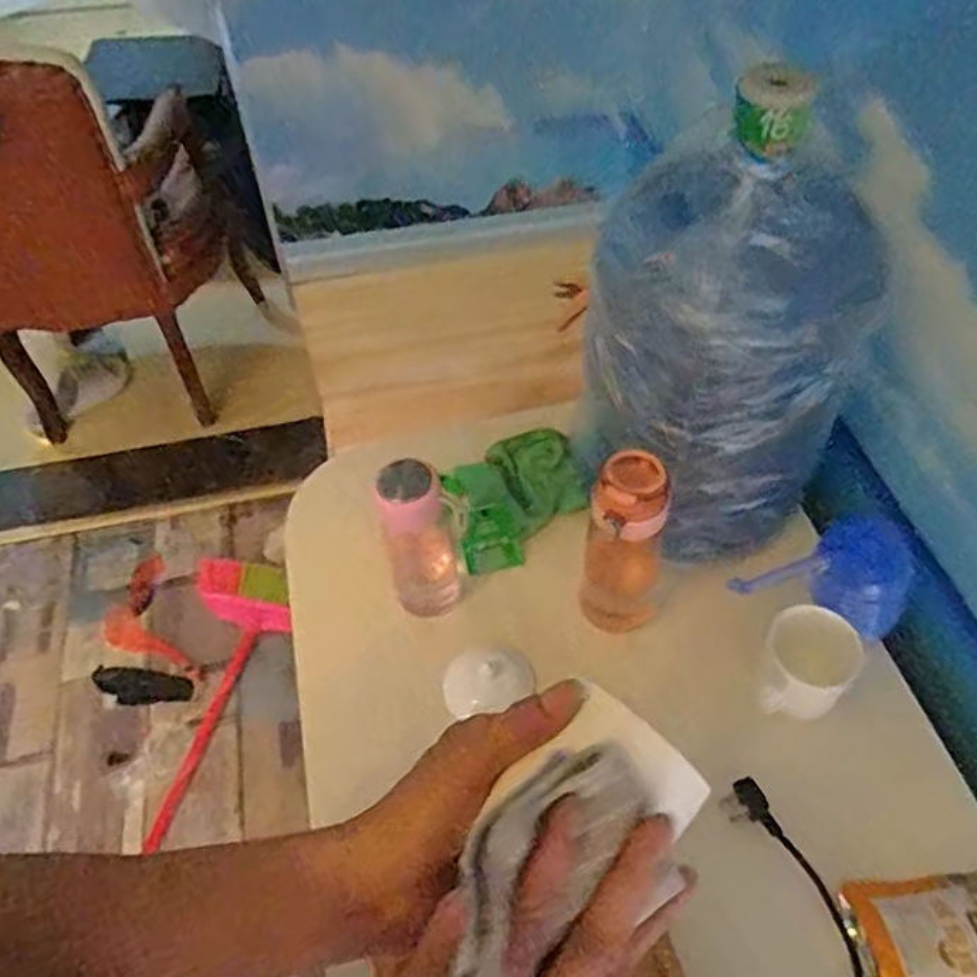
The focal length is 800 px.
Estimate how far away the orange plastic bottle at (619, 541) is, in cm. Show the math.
Opposite edges: (637, 448), (611, 633)
Physical size ≈ 18.0 cm
Size in pixels = √((637 - 611)² + (633 - 448)²) = 187 px
Distance = focal length × physical size / size in pixels = 800 × 18.0 / 187 = 77.0 cm
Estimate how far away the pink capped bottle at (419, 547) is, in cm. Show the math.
Opposite edges: (402, 457), (437, 616)
Physical size ≈ 16.4 cm
Size in pixels = √((437 - 402)² + (616 - 457)²) = 163 px
Distance = focal length × physical size / size in pixels = 800 × 16.4 / 163 = 80.5 cm
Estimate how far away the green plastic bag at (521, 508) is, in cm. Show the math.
Opposite edges: (457, 521), (584, 476)
Physical size ≈ 15.9 cm
Size in pixels = √((584 - 457)² + (521 - 476)²) = 135 px
Distance = focal length × physical size / size in pixels = 800 × 15.9 / 135 = 94.2 cm
